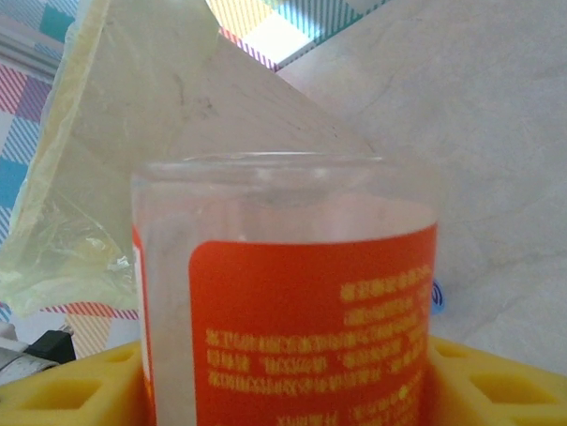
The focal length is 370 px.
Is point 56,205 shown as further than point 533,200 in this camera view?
No

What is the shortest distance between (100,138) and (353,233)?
0.643ft

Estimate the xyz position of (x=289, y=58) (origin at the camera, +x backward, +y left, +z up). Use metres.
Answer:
(-0.621, -0.009, 0.260)

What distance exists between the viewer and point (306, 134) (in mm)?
320

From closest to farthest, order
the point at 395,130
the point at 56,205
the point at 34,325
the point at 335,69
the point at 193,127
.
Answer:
the point at 56,205
the point at 193,127
the point at 395,130
the point at 335,69
the point at 34,325

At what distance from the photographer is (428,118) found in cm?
38.2

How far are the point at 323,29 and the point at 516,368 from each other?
574 millimetres

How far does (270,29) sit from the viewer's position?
22.64 inches

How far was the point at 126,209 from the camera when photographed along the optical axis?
0.23 m

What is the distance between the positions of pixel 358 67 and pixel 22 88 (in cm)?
63.8

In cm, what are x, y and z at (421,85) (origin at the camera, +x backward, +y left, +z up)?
(-40.1, -15.0, 13.8)

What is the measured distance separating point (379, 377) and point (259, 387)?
0.02 m

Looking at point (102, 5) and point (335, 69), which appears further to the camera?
point (335, 69)

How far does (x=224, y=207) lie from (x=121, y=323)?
2.656 ft

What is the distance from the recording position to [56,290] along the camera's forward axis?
0.26m

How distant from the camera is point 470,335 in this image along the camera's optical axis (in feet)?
0.97

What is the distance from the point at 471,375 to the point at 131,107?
0.21 metres

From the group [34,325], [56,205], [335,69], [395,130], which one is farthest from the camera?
[34,325]

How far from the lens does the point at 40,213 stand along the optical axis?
0.20 m

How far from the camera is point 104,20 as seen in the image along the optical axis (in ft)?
0.68

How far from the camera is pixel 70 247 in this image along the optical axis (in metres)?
0.22

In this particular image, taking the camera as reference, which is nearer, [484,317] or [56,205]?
[56,205]

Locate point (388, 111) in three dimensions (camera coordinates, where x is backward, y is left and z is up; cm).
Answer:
(-42.7, -12.1, 11.7)
